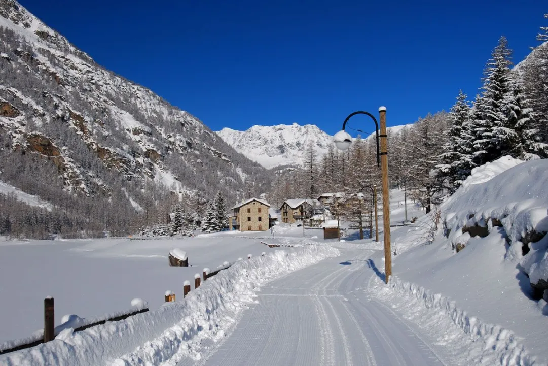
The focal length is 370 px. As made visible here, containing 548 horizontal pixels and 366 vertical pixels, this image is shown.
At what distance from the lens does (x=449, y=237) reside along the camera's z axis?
518 inches

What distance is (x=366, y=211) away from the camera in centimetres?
4394

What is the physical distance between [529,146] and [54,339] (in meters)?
32.1

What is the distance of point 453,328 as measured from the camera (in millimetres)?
7211

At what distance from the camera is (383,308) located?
1001cm

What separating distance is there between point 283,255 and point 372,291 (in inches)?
347

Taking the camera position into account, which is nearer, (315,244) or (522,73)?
(315,244)

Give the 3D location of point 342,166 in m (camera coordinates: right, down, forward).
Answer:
(14.18, -3.34, 76.44)

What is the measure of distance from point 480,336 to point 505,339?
1.87ft

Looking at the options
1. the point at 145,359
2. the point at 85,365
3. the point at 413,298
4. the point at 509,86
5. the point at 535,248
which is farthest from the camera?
the point at 509,86

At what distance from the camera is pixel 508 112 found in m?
28.4

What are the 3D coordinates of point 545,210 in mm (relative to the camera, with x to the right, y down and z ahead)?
(5227, 536, 7148)

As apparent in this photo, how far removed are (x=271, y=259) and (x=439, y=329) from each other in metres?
11.8

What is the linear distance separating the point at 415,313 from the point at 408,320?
1.54 ft

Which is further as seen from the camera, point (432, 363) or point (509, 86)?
point (509, 86)

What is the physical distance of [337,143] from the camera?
1099 cm

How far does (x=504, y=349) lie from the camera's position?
5566mm

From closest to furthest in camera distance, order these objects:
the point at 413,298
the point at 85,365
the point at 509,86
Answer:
the point at 85,365
the point at 413,298
the point at 509,86

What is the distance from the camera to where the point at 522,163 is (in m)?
11.8

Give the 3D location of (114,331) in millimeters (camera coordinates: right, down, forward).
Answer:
(-2344, 2180, 5473)

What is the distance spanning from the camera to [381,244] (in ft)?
114

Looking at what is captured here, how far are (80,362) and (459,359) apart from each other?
562 centimetres

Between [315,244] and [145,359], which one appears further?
[315,244]
